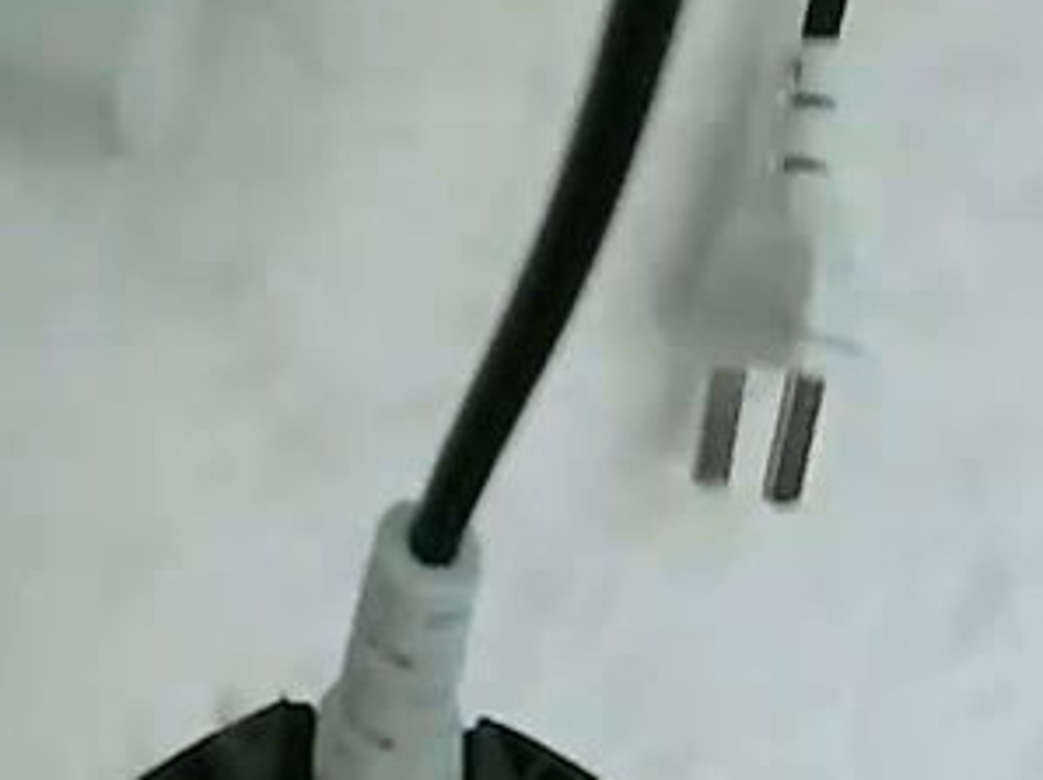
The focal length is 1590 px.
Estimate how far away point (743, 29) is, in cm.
20.5
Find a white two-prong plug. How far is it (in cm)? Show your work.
Pixel: (771, 281)
Edge pixels: (702, 277), (852, 270)
Apparent size = √((852 - 702)² + (277 - 270)²) = 150 px
Real size ≈ 2.0 cm
Depth = focal length · real size / apparent size = 1590 · 2.0 / 150 = 21.2 cm
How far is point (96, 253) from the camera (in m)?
0.205
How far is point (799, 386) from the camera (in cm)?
21.0
